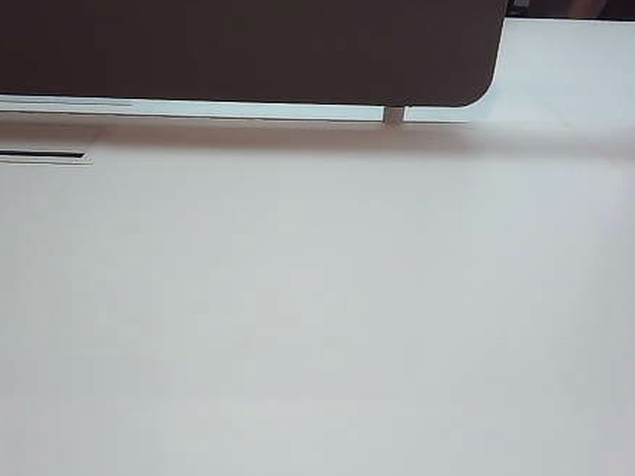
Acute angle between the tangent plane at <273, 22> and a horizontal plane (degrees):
87
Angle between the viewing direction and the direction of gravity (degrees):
62
